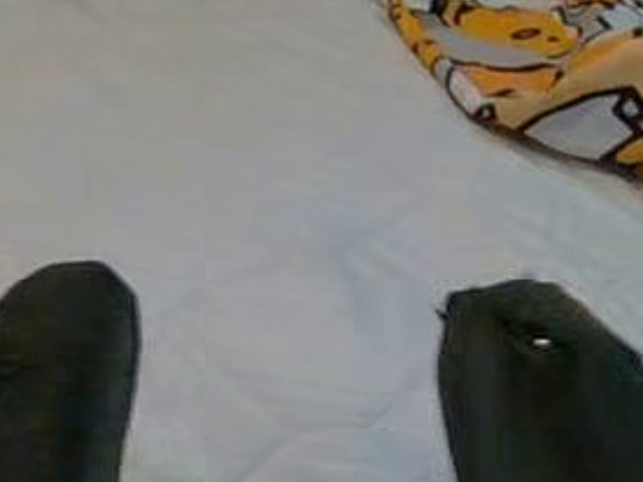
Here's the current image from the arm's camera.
The distance between the lens and pixel column 222, row 178 is 0.594 meters.
From the camera's viewpoint, the farther of pixel column 476, row 152 and pixel column 236, row 431 is pixel column 476, row 152.
Pixel column 588, row 182 is at a depth of 0.616 meters.
